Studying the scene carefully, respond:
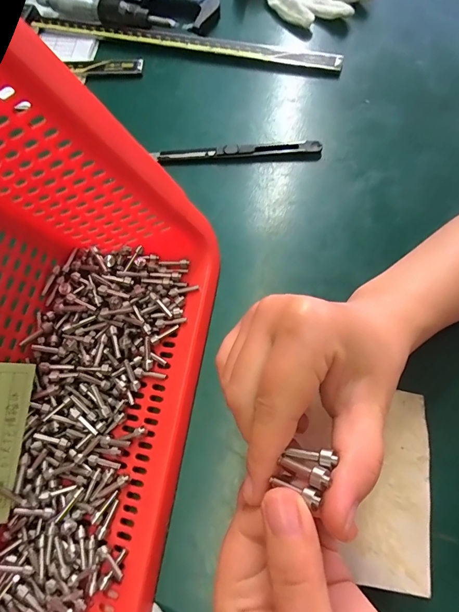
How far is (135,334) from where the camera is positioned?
25.5 centimetres

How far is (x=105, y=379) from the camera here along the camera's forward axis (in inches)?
9.57

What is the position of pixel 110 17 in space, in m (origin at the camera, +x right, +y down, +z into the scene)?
(-0.115, -0.278, 0.348)

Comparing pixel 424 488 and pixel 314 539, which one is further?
pixel 424 488

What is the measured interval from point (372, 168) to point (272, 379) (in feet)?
0.733

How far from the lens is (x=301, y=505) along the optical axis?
5.20 inches

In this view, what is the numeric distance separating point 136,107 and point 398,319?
0.292 metres

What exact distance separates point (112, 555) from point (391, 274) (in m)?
0.236

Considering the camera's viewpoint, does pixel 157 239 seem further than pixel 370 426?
Yes

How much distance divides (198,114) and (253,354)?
0.265m

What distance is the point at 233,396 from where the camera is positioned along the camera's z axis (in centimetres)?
16.1

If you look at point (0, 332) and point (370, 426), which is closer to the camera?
point (370, 426)

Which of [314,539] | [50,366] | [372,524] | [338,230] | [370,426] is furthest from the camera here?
[338,230]

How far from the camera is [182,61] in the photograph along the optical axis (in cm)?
34.0

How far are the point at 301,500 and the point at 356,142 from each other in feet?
0.923

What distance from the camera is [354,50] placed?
0.332 meters

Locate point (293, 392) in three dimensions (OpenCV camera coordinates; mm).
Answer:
(26, 34, 143)

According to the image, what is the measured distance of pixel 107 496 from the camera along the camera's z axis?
0.747ft

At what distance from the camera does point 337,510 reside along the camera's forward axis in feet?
0.426

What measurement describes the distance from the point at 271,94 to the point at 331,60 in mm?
59

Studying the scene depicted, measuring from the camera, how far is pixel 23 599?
0.213m

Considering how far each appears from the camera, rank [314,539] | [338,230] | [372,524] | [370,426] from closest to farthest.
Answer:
[314,539], [370,426], [372,524], [338,230]

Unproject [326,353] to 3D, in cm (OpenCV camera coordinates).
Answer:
(3.9, 1.9, 14.5)
